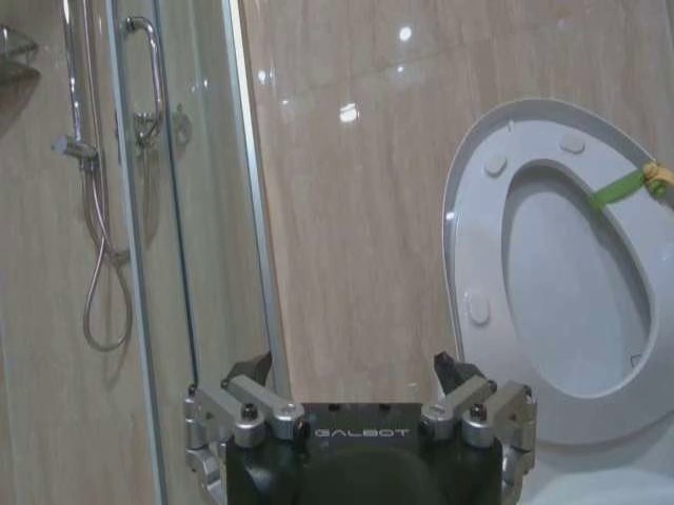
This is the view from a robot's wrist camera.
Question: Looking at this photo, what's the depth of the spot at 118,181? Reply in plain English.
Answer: Somewhere near 1.013 metres.

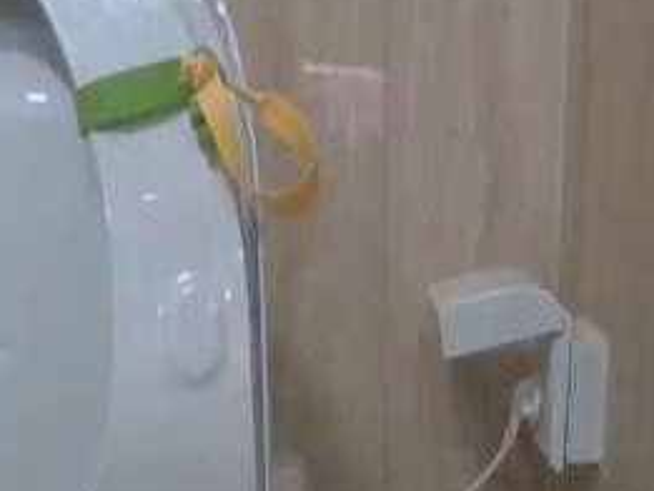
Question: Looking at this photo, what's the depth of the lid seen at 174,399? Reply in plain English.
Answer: Somewhere near 0.451 metres.

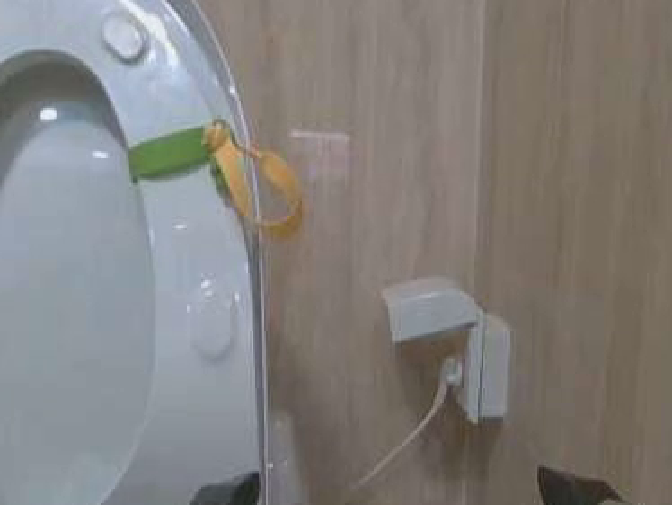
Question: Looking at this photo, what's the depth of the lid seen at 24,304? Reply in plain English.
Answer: Somewhere near 0.529 metres.

